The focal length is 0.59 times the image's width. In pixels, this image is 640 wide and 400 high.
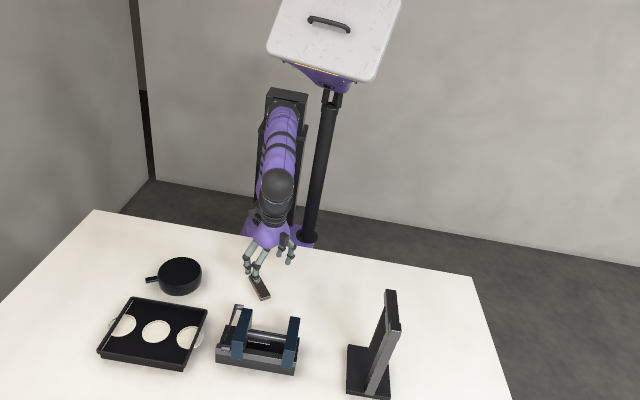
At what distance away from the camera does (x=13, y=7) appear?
1.340 metres

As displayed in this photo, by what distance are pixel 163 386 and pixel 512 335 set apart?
6.057ft

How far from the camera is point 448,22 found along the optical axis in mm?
1958

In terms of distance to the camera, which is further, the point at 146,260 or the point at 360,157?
the point at 360,157

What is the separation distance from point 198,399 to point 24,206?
1.281 meters

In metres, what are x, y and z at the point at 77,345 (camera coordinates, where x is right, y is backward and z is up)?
(-0.536, -0.847, -0.322)

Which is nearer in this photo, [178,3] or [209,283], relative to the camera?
[209,283]

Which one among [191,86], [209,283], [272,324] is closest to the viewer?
[272,324]

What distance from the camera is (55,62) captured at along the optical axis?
5.205ft

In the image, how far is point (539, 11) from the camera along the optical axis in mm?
1895

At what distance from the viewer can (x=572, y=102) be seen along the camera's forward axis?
212.5 cm

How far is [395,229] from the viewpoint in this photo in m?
2.629

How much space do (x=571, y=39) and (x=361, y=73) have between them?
161.6 centimetres

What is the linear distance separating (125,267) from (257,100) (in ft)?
4.803

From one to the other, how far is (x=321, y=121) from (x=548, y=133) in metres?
1.661

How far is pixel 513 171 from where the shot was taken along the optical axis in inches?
94.07

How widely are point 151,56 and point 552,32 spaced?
7.067 feet

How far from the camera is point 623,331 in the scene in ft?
7.143

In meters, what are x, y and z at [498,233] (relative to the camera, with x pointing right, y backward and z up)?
(1.240, -2.662, -0.233)

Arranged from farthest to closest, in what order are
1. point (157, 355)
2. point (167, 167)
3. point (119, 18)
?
point (167, 167)
point (119, 18)
point (157, 355)

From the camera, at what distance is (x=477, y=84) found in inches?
83.30

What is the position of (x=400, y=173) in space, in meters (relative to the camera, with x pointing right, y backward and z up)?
(0.518, -2.467, 0.171)

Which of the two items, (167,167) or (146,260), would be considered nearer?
(146,260)
